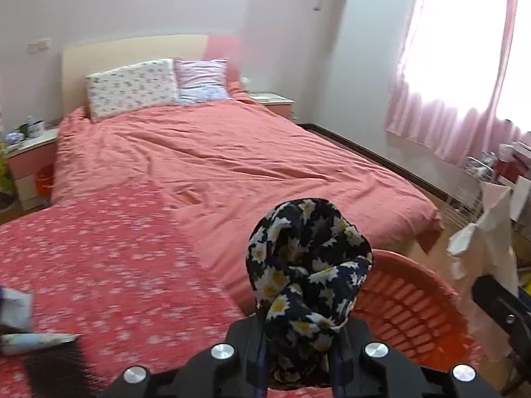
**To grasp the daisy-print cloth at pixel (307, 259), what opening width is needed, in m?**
0.038 meters

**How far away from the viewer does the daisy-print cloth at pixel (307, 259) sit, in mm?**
106 millimeters

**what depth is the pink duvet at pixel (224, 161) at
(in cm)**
115.9 centimeters

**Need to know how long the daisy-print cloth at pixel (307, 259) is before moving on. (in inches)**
2.1 inches

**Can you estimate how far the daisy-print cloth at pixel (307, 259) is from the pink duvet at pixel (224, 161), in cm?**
113.8 centimeters

